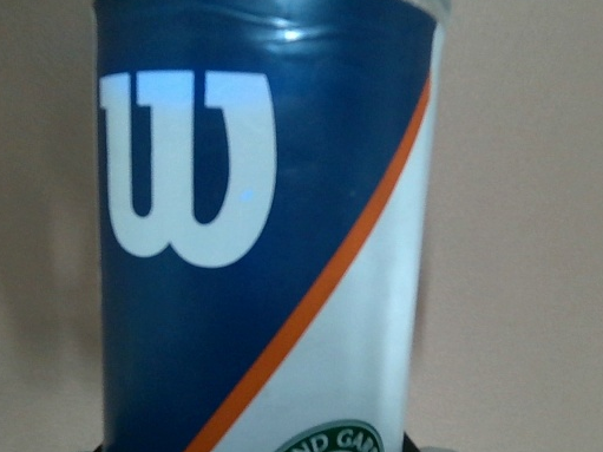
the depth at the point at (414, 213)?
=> 93 mm
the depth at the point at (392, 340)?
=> 93 mm
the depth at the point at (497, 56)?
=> 180 mm
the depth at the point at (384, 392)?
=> 93 mm
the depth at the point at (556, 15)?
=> 181 mm
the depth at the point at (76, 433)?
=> 176 mm
